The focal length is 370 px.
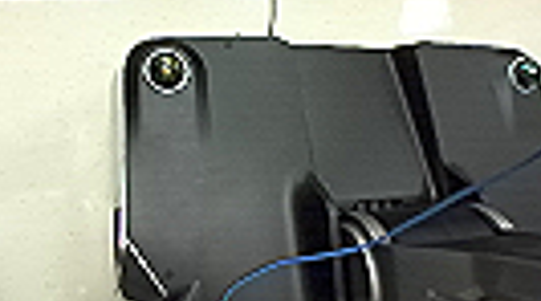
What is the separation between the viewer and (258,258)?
415 mm

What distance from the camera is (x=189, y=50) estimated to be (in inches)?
17.99

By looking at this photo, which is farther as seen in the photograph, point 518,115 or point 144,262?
point 518,115

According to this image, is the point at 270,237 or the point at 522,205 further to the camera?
the point at 522,205

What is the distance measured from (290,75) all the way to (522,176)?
37.7 centimetres

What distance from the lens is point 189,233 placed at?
407mm

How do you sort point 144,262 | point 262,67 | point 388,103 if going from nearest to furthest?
point 144,262 < point 262,67 < point 388,103

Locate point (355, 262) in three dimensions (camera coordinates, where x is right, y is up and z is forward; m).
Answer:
(0.086, -0.114, 0.384)

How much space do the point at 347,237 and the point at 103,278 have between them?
48.4cm

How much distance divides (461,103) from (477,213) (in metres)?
0.187

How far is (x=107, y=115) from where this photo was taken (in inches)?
27.14

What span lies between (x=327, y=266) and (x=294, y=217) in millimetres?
64

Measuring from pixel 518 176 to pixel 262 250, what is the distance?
40.6cm

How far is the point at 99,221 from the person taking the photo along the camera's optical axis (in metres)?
0.664

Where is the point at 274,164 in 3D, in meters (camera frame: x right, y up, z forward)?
(0.004, -0.017, 0.453)

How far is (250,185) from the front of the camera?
439 mm

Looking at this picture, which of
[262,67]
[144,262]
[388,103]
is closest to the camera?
[144,262]

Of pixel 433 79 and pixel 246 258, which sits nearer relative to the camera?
pixel 246 258

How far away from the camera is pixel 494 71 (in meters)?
0.609

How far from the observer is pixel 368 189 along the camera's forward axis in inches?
20.52

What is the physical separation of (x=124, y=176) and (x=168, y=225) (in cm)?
7.5

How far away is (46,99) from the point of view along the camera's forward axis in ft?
2.174

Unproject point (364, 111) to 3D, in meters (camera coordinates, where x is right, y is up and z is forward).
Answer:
(0.139, 0.058, 0.561)
